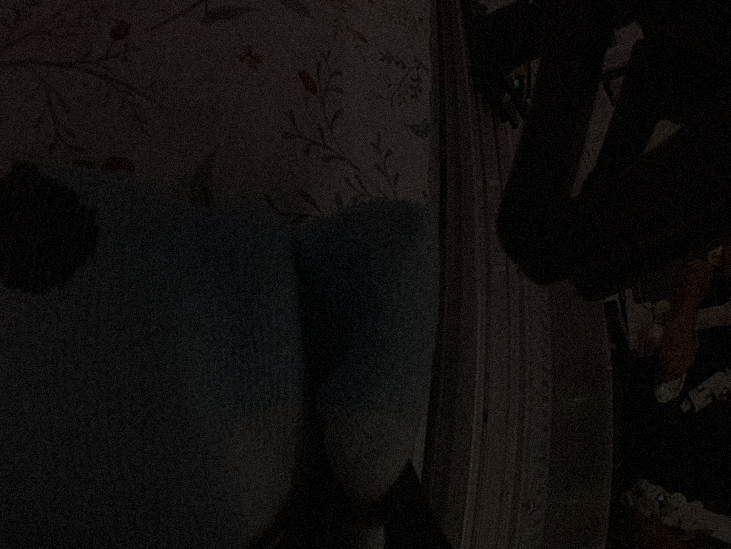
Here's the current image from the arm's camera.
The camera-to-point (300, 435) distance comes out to 0.075 metres.
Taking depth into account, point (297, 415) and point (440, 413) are 0.115 metres apart.
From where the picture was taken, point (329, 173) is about 0.130 metres away.
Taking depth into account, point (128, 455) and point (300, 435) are 0.035 metres apart.
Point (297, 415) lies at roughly 0.075 metres from the camera.
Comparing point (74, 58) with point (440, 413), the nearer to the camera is point (74, 58).
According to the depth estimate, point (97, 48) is 0.073 metres from the camera.
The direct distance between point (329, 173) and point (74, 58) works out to 0.088 metres.
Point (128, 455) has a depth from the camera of 0.050 metres.
